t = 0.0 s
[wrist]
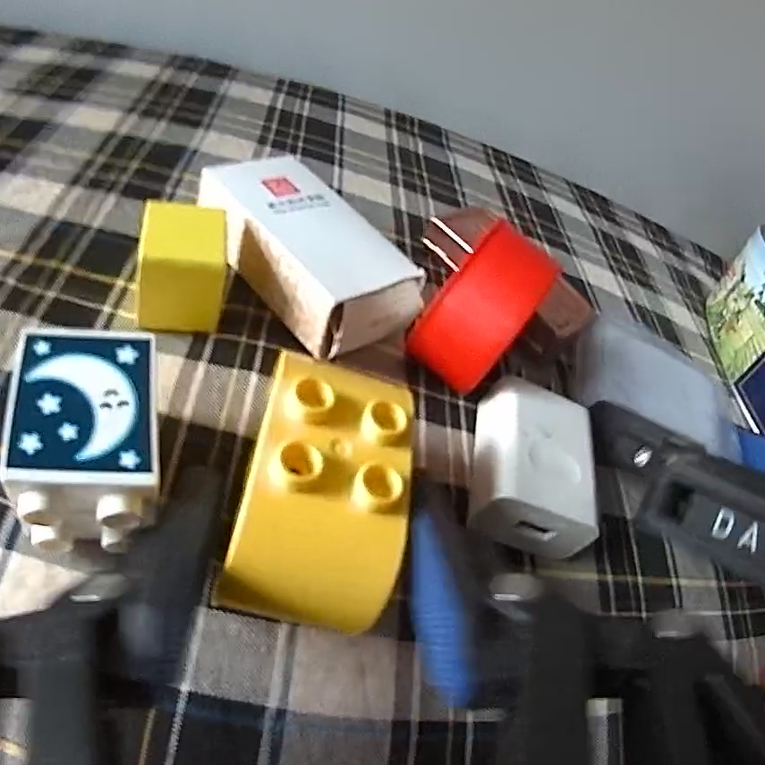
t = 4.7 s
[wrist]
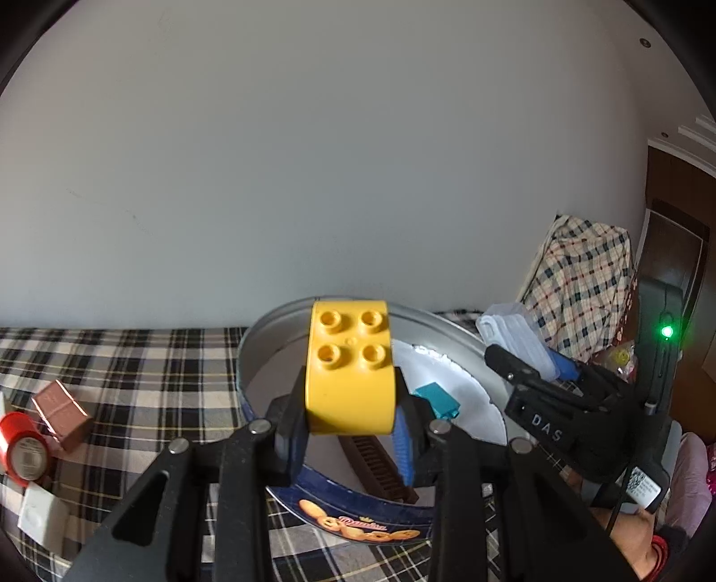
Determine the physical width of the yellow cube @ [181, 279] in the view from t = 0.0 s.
2.5 centimeters.
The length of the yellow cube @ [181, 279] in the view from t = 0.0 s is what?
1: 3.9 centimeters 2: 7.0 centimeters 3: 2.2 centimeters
1
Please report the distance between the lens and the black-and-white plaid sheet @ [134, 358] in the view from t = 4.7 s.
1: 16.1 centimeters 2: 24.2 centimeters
2
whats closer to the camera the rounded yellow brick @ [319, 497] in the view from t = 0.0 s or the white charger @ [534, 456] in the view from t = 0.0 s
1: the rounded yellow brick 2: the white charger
1
